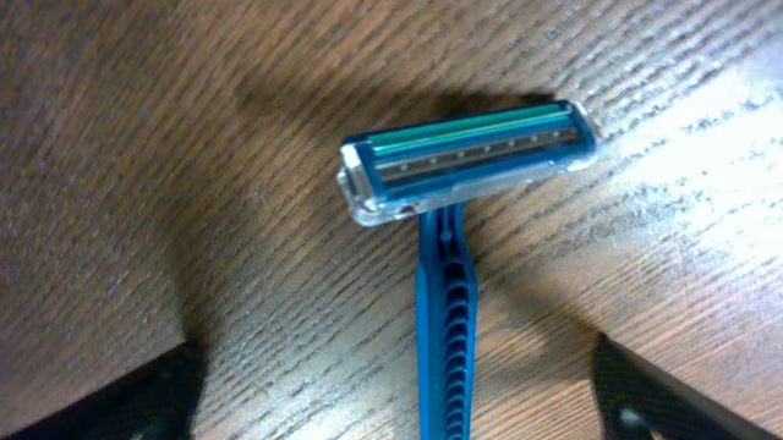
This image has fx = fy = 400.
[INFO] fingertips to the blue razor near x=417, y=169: 0 cm to the right, 5 cm up, 2 cm back.
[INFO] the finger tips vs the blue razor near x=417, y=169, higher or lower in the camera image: Lower.
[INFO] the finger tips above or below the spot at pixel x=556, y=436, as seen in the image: Above.
